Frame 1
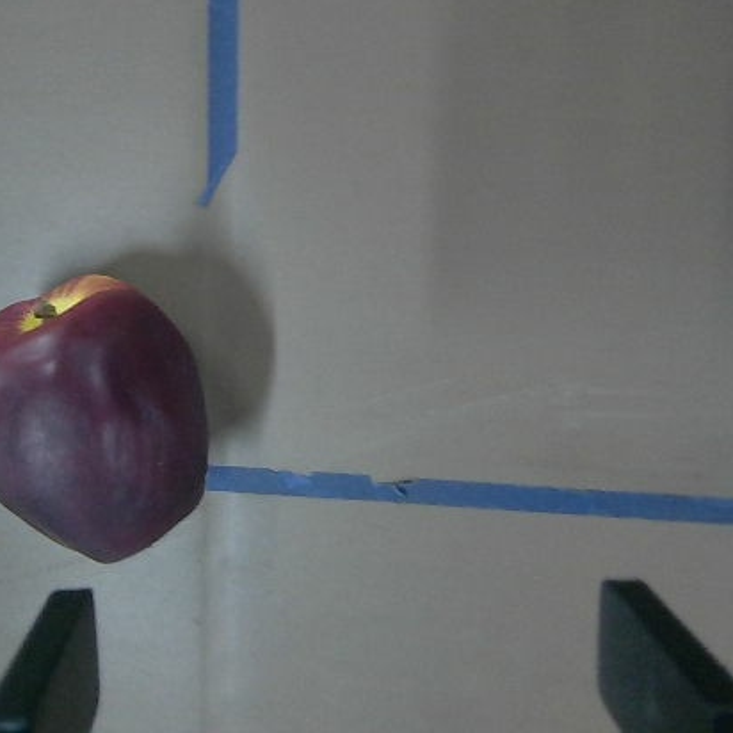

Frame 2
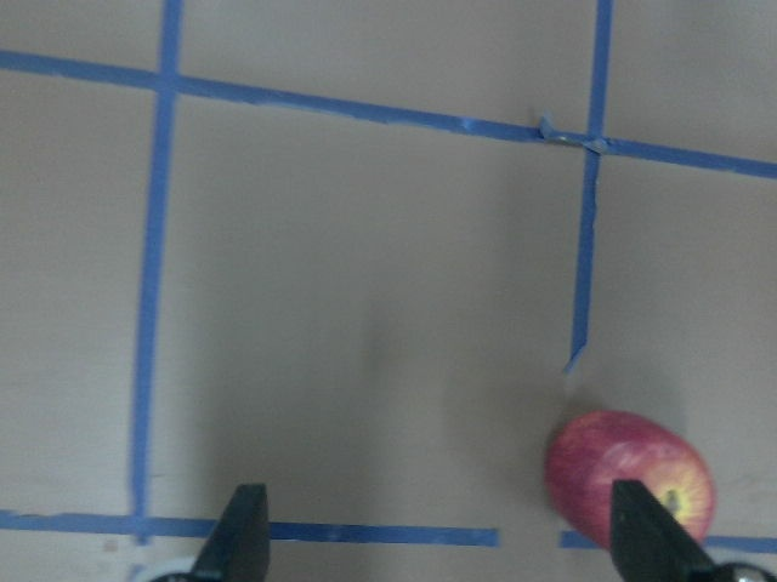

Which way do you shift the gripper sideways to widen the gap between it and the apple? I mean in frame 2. Left.
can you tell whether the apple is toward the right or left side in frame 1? Left.
